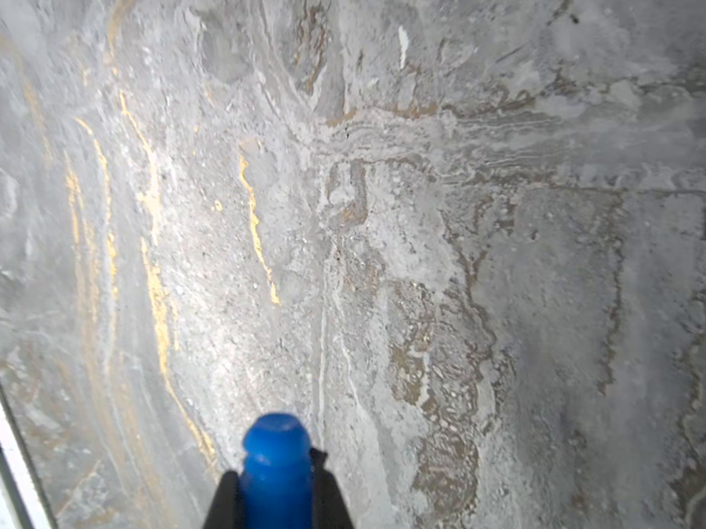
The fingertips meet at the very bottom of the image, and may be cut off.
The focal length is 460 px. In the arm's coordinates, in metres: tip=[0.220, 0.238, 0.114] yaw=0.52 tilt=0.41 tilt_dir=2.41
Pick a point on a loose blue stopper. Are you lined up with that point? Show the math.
Loose blue stopper: at (276, 496)
Going straight down, the gripper lands at: (293, 503)
Gap right in the picture ≈ -0.002 m
Gap up in the picture ≈ 0.008 m
Picture right, in the arm's axes = (cos(yaw), sin(yaw)) = (cos(0.52), sin(0.52)) = (0.868, 0.497)
Picture up, in the arm's axes = (-sin(yaw), cos(yaw)) = (-0.497, 0.868)
Move = gap right * picture right + gap up * picture up = -0.002 * (0.868, 0.497) + 0.008 * (-0.497, 0.868) = (-0.006, 0.006) m
New position = tip + move = (0.220, 0.238) + (-0.006, 0.006) = (0.214, 0.244) m
Distance to move = sqrt((-0.006)^2 + 0.006^2) = 0.008 m
Lined up (within 0.02 m)? 0.008 < 0.02, so yes
